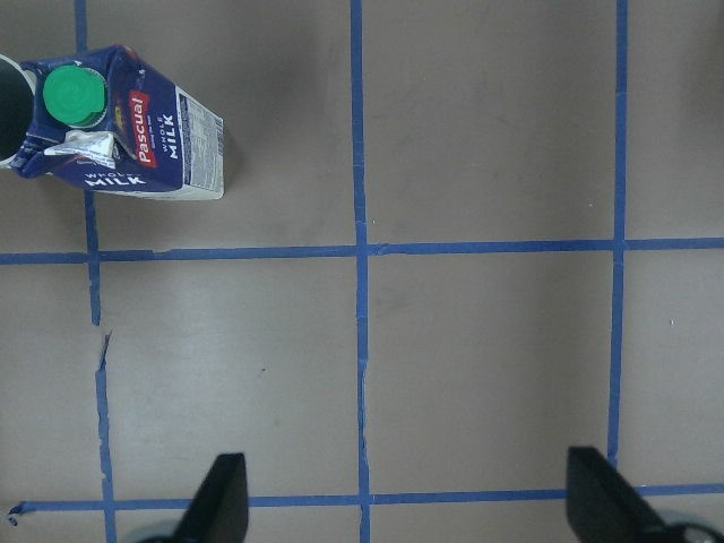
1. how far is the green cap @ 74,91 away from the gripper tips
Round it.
10 in
